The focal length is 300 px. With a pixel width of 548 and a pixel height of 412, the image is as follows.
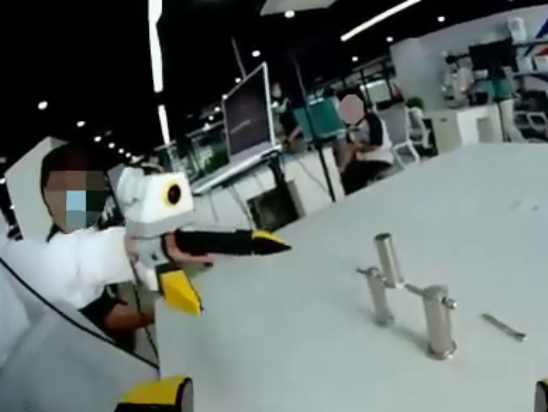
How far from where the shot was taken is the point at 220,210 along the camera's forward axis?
1.963 meters

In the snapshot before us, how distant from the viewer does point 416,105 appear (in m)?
3.904

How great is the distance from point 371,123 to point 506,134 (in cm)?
225.9

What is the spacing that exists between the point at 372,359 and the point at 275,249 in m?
0.165

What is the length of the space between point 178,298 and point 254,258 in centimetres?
37.7

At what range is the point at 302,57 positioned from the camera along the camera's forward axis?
199.1 cm

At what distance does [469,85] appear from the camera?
3360 millimetres

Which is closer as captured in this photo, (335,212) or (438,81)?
(335,212)

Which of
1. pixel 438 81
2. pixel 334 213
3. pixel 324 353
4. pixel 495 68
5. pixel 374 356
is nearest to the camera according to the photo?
pixel 374 356

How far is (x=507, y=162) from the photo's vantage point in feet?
2.014

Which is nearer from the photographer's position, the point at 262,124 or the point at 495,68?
the point at 262,124

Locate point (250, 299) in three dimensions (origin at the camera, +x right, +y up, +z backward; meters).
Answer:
(-0.039, -0.138, -0.434)

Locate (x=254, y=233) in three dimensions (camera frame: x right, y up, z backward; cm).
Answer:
(-2.4, -3.2, -35.3)

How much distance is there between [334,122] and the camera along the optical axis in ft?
6.293

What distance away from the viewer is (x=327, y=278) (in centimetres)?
40.4

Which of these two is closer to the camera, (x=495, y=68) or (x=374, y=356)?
(x=374, y=356)

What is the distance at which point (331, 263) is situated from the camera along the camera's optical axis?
1.467 feet

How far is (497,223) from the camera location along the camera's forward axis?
355 millimetres

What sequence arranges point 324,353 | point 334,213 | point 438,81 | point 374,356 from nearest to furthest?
point 374,356, point 324,353, point 334,213, point 438,81

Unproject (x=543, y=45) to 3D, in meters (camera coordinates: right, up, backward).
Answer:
(4.084, 3.011, -2.915)

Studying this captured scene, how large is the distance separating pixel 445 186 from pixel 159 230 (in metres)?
0.580

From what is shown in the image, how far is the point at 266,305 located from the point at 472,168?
2.084ft

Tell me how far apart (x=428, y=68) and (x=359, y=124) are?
361.7 centimetres
